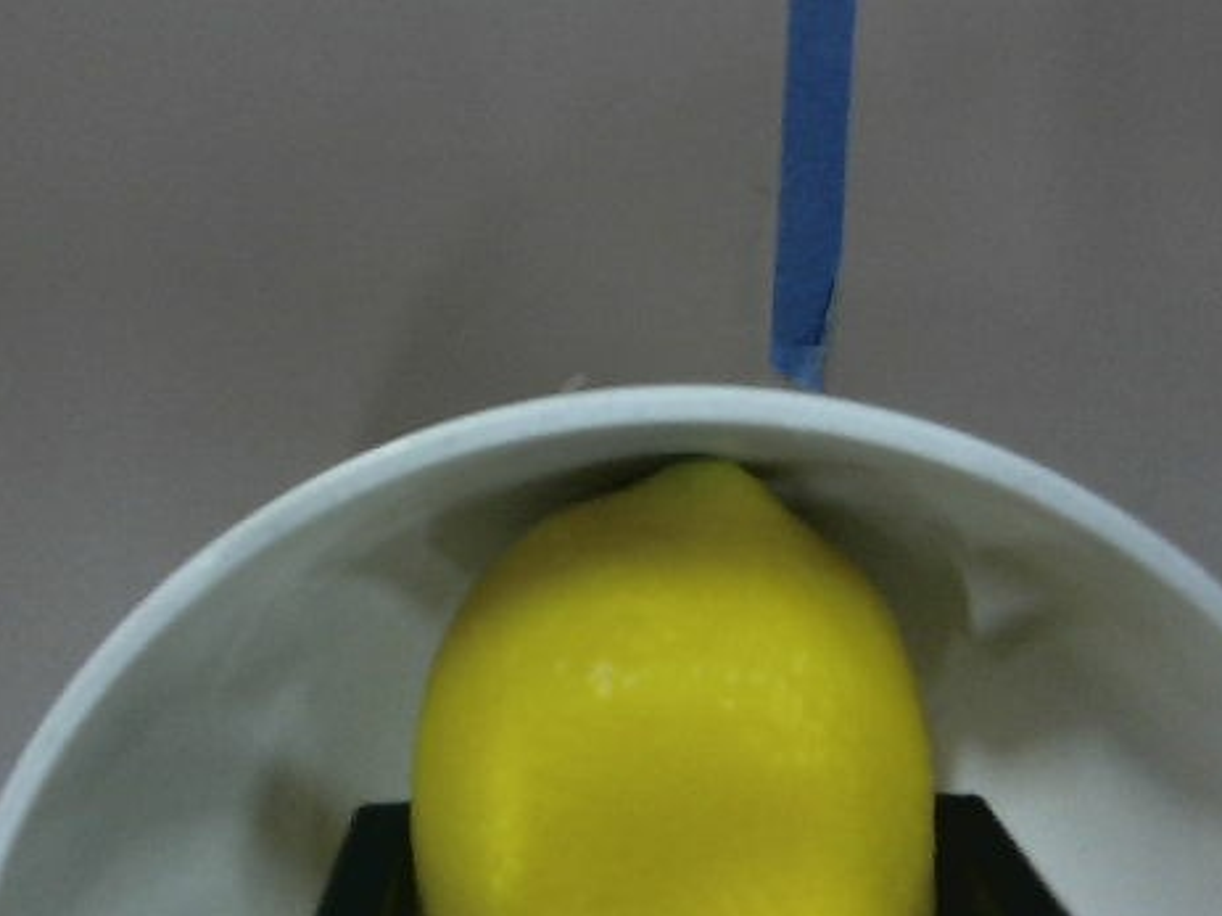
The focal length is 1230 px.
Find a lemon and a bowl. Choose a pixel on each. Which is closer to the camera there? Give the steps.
Lemon: pixel (671, 790), depth ≈ 13.7 cm
Bowl: pixel (1178, 777), depth ≈ 17.8 cm
Compare the depths: 13.7 < 17.8
Answer: lemon
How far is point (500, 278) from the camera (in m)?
0.19
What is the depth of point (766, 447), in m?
0.17
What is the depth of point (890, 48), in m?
0.18
